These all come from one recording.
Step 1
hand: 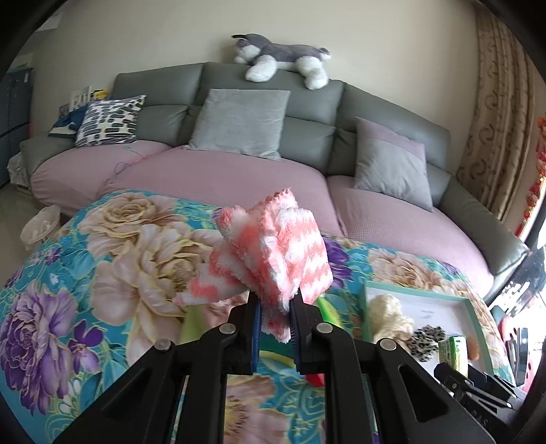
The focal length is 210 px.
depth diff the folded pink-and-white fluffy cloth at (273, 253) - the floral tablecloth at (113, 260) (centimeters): -16
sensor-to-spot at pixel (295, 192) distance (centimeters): 60
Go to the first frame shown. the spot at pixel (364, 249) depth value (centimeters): 43
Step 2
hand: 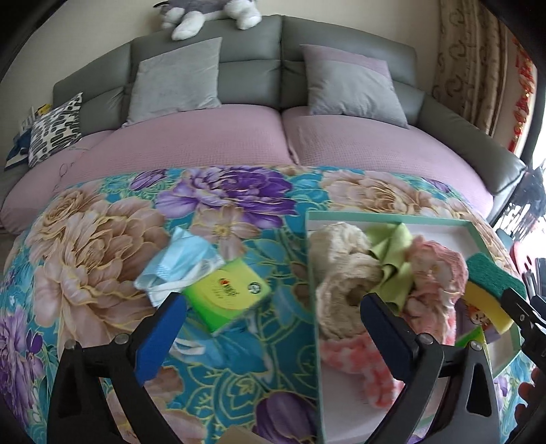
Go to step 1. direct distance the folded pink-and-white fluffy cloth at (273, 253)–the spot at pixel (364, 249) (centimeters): 39
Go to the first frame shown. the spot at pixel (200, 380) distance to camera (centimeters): 5
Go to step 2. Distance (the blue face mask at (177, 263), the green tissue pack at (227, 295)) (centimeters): 5
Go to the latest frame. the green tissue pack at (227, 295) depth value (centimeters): 16
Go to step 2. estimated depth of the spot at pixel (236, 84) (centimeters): 69
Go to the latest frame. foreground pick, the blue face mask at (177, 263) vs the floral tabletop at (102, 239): blue face mask
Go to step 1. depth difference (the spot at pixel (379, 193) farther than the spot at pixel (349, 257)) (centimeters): 36
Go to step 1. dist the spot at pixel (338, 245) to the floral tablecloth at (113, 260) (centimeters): 42
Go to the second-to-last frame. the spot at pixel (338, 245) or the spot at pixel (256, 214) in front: spot at pixel (256, 214)
